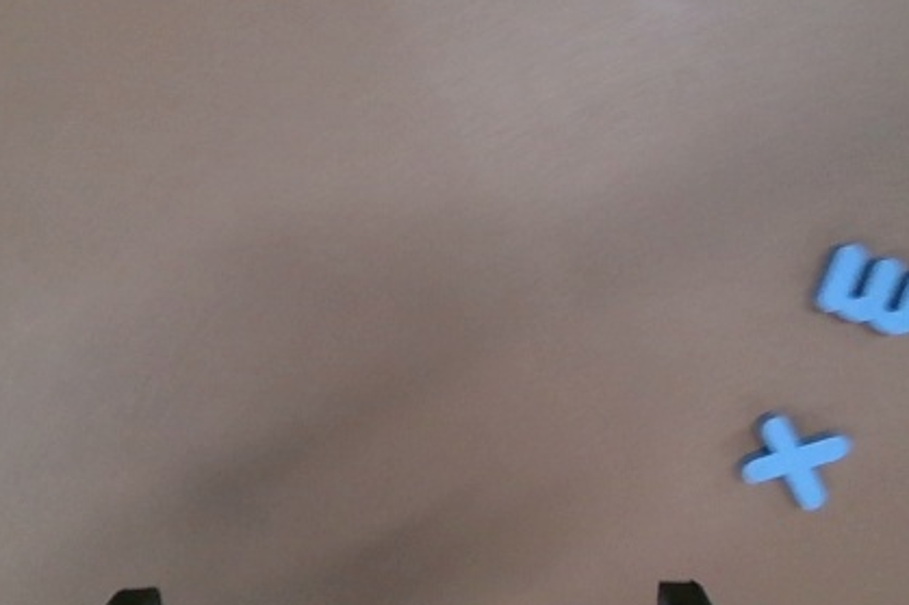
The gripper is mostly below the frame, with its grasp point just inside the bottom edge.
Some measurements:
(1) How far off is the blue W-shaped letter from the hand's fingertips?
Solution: 0.204m
